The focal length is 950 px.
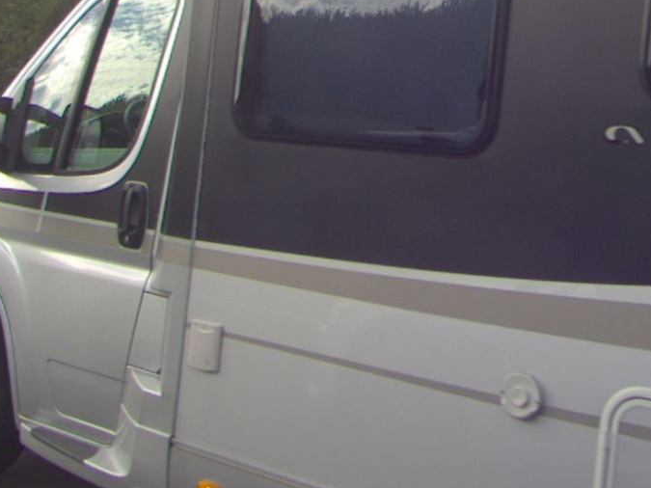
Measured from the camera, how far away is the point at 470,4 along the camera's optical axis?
2446 mm

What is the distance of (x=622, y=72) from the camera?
2283 mm

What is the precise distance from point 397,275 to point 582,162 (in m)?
0.60

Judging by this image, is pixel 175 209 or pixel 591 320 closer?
pixel 591 320

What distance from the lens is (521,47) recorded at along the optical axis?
248cm

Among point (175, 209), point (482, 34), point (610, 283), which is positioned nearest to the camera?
point (610, 283)

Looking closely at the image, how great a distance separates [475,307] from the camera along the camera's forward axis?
96.0 inches

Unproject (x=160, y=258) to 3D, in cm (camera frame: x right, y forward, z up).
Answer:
(-55, 338, -5)

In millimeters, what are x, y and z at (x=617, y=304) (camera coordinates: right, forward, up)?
(716, 2263, -144)

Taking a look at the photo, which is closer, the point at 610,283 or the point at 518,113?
the point at 610,283

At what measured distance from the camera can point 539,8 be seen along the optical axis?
2.43 m

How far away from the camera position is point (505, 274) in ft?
7.97

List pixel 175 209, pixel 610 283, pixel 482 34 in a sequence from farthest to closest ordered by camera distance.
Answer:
1. pixel 175 209
2. pixel 482 34
3. pixel 610 283

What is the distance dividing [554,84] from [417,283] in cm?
62

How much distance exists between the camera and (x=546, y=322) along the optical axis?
233 cm

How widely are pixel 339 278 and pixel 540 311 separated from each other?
697 mm

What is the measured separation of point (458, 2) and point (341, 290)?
2.90ft

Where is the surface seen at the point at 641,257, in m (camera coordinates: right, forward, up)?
(0.69, 2.01, -0.03)

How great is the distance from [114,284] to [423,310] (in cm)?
140

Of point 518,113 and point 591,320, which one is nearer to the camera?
point 591,320

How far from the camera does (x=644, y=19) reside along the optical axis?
2173 millimetres

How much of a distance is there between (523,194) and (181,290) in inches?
54.7

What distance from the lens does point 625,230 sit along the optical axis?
2.14 metres
